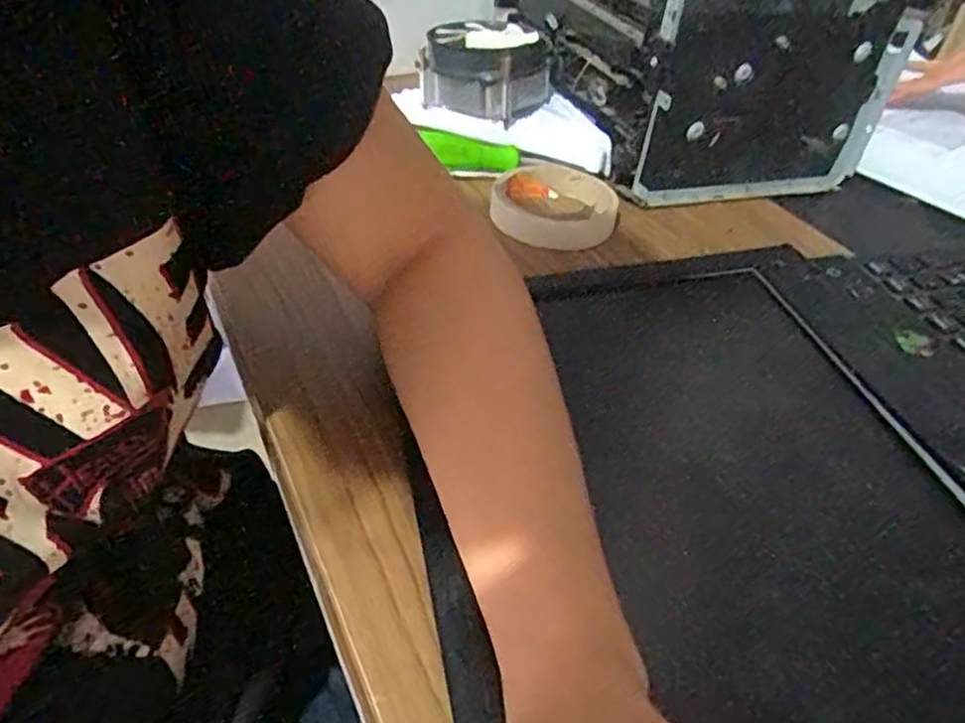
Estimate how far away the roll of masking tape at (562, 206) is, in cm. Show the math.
Edges: (490, 197), (617, 216)
Physical size ≈ 9.3 cm
Size in pixels = sqrt((617 - 490)^2 + (216 - 197)^2) = 128 px
Focal length ≈ 710 px
Depth = focal length * physical size / size in pixels = 710 * 9.3 / 128 = 51.6 cm
